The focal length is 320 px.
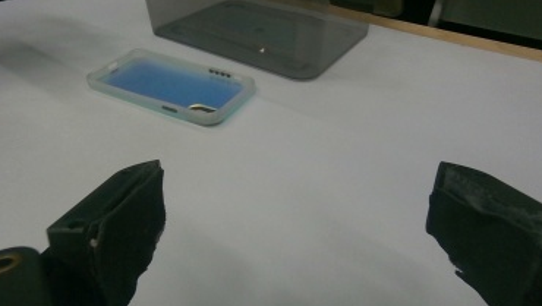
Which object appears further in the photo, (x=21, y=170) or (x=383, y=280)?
(x=21, y=170)

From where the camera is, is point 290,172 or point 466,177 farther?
point 290,172

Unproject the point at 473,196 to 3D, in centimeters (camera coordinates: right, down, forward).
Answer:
(4.7, 1.0, 7.4)

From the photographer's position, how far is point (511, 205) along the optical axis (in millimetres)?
66

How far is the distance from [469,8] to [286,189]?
171.2 centimetres

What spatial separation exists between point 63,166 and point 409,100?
0.919 ft

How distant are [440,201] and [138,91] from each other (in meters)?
0.272

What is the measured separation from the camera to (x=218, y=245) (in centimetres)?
17.2

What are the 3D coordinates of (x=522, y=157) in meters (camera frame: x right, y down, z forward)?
(0.179, 0.003, 0.230)

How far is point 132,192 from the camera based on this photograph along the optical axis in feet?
0.239

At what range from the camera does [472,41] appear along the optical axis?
418mm

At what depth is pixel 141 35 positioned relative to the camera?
38.6 cm

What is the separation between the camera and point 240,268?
0.162 meters

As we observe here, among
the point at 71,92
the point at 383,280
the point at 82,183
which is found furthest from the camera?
the point at 71,92

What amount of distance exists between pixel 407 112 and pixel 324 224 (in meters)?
0.143

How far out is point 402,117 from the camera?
0.265m

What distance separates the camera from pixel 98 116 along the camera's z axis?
0.259 meters

